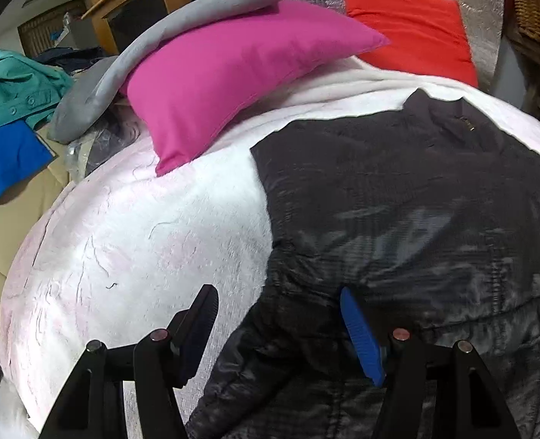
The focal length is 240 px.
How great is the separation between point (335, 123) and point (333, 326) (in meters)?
0.210

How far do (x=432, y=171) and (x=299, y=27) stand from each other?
0.250 metres

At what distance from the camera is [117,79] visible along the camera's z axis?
0.265m

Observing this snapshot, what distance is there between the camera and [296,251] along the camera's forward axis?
0.133 meters

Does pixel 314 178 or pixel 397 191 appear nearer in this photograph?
pixel 397 191

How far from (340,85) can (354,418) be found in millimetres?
424

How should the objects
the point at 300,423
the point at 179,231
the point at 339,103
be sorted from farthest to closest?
the point at 339,103, the point at 179,231, the point at 300,423

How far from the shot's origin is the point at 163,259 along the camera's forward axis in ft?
0.620

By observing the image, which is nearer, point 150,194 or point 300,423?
point 300,423

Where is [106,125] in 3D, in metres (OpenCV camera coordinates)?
(-0.329, -0.191, 0.362)

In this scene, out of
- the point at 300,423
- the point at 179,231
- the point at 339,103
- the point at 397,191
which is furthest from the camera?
the point at 339,103

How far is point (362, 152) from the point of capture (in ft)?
0.606

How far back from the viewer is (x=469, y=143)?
0.191 metres

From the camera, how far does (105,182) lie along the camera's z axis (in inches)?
12.19

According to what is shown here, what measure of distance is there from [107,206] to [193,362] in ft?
0.925

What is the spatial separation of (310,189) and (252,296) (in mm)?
84

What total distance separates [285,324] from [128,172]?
1.045 ft

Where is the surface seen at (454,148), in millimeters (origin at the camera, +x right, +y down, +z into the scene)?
(202, -80, 192)

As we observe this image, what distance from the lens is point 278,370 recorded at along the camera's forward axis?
106 mm

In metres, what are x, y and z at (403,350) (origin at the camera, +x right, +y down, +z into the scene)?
(0.043, 0.042, 0.059)

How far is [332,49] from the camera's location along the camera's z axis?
253mm

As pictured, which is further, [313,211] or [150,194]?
[150,194]

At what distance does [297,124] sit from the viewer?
237mm
